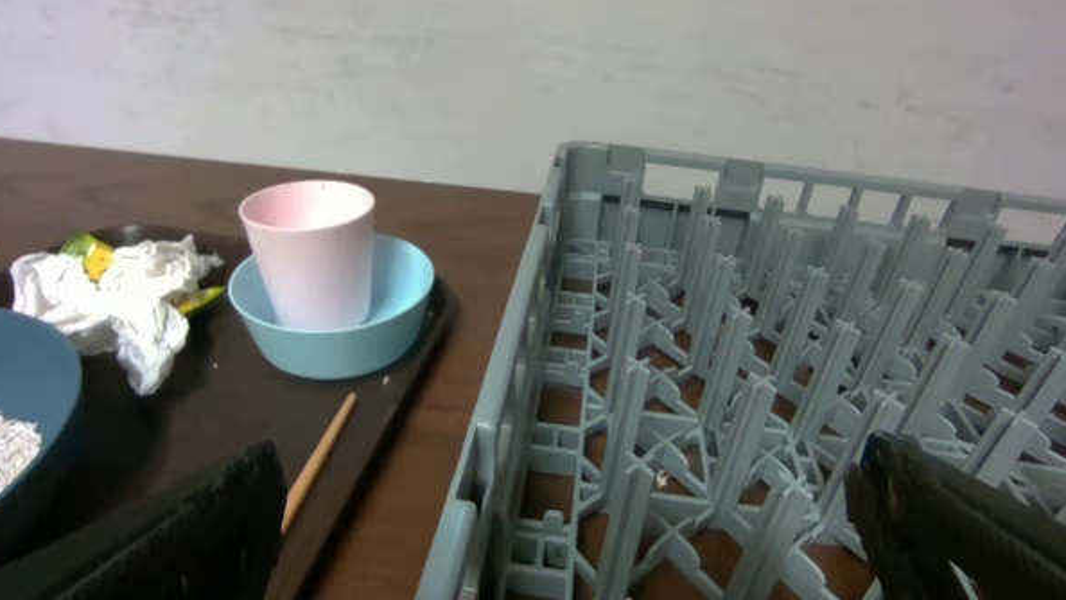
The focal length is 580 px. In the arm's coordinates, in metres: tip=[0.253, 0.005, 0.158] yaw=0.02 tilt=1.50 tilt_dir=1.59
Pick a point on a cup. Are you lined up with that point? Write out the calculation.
Cup: pixel (311, 248)
Where the gripper would land if it went straight down: below the image
Error right in the image ≈ -0.133 m
Error up in the image ≈ 0.217 m
Image right, in the arm's axes = (cos(yaw), sin(yaw)) = (cos(0.02), sin(0.02)) = (1.000, 0.020)
Image up, in the arm's axes = (-sin(yaw), cos(yaw)) = (-0.020, 1.000)
Move = error right × image right + error up × image up = -0.133 × (1.000, 0.020) + 0.217 × (-0.020, 1.000) = (-0.137, 0.214) m
New position = tip + move = (0.253, 0.005) + (-0.137, 0.214) = (0.116, 0.219) m
Length of the move = √((-0.137)² + 0.214²) = 0.254 m
Lined up (within 0.02 m)? 0.254 ≥ 0.02, so no
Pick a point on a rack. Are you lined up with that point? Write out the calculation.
Rack: pixel (761, 385)
Where the gripper would land if it went straight down: below the image
Error right in the image ≈ 0.087 m
Error up in the image ≈ 0.122 m
Image right, in the arm's axes = (cos(yaw), sin(yaw)) = (cos(0.02), sin(0.02)) = (1.000, 0.020)
Image up, in the arm's axes = (-sin(yaw), cos(yaw)) = (-0.020, 1.000)
Move = error right × image right + error up × image up = 0.087 × (1.000, 0.020) + 0.122 × (-0.020, 1.000) = (0.085, 0.124) m
New position = tip + move = (0.253, 0.005) + (0.085, 0.124) = (0.338, 0.129) m
Length of the move = √(0.085² + 0.124²) = 0.150 m
Lined up (within 0.02 m)? 0.150 ≥ 0.02, so no
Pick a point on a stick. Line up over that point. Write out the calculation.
Stick: pixel (320, 462)
Where the gripper would land if it went straight down: below the image
Error right in the image ≈ -0.109 m
Error up in the image ≈ 0.138 m
Image right, in the arm's axes = (cos(yaw), sin(yaw)) = (cos(0.02), sin(0.02)) = (1.000, 0.020)
Image up, in the arm's axes = (-sin(yaw), cos(yaw)) = (-0.020, 1.000)
Move = error right × image right + error up × image up = -0.109 × (1.000, 0.020) + 0.138 × (-0.020, 1.000) = (-0.112, 0.136) m
New position = tip + move = (0.253, 0.005) + (-0.112, 0.136) = (0.141, 0.141) m
Length of the move = √((-0.112)² + 0.136²) = 0.176 m
Lined up to begin with (within 0.02 m)? 0.176 ≥ 0.02, so no
